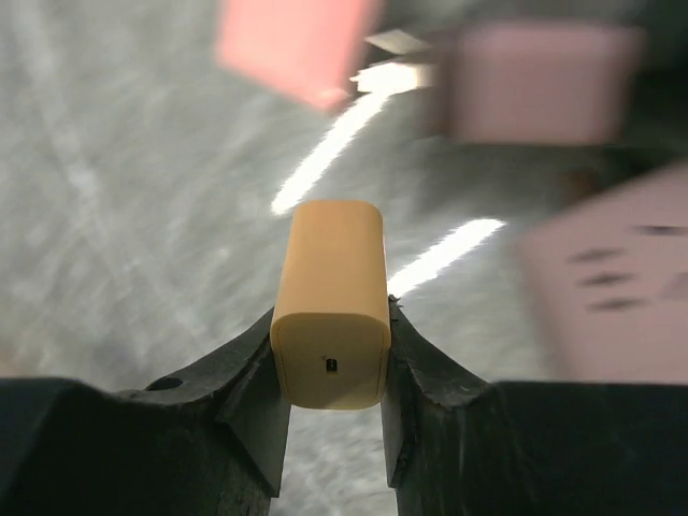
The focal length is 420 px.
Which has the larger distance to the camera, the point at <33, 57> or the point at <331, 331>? The point at <33, 57>.
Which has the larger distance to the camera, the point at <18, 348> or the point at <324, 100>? The point at <18, 348>.
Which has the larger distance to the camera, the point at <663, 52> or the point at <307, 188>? The point at <307, 188>.
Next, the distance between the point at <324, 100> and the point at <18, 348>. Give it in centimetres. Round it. 40 cm.
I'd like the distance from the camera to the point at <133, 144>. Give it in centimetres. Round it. 20 cm.
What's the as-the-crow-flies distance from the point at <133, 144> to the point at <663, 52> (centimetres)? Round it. 21 cm.
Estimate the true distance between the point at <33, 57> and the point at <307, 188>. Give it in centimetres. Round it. 14 cm.
